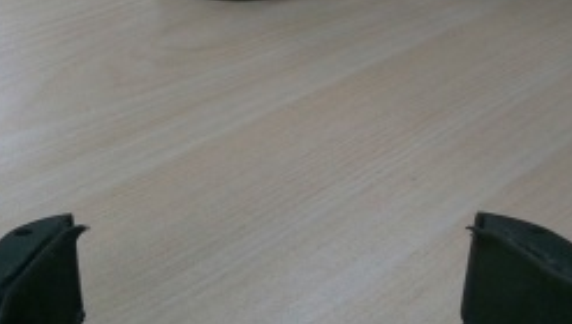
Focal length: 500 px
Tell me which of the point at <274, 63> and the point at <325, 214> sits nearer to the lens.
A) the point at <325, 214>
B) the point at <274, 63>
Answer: A)
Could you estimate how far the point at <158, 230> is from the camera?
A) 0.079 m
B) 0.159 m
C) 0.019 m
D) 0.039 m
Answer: B)
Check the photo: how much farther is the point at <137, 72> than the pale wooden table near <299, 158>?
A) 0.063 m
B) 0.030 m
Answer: B)
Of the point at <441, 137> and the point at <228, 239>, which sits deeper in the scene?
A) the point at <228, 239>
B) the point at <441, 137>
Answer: B)
